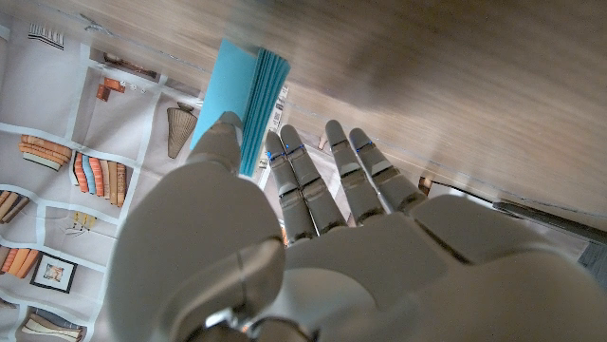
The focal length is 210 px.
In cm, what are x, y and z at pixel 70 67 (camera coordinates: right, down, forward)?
(-56.3, -24.6, 52.1)

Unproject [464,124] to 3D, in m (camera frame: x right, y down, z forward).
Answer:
(0.106, -0.030, 0.135)

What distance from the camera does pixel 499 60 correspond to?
0.072m

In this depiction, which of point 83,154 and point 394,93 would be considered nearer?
point 394,93

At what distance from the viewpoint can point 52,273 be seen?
59.4 centimetres

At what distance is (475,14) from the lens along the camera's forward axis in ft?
0.192

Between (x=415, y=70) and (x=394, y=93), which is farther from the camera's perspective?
(x=394, y=93)

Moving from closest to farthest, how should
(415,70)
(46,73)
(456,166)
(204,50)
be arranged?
(415,70)
(204,50)
(456,166)
(46,73)

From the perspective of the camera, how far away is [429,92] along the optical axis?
11.1 cm

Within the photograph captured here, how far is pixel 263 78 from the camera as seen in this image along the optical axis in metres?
0.132

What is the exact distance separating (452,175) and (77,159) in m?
0.851

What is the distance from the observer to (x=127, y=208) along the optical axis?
0.570 metres

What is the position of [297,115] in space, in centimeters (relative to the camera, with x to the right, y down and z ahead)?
(-0.2, -9.2, 34.7)

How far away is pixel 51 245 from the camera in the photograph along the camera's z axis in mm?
584

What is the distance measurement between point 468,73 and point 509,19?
0.030 m

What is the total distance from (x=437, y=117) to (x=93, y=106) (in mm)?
740

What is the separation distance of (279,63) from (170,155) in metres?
0.533

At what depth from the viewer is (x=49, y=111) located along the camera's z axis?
0.535 meters

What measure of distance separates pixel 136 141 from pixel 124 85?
0.423 ft

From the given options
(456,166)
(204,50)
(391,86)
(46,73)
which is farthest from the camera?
(46,73)

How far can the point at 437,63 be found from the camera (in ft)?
0.280

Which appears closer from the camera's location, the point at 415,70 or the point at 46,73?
the point at 415,70

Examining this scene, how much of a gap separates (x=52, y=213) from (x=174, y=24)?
0.735m
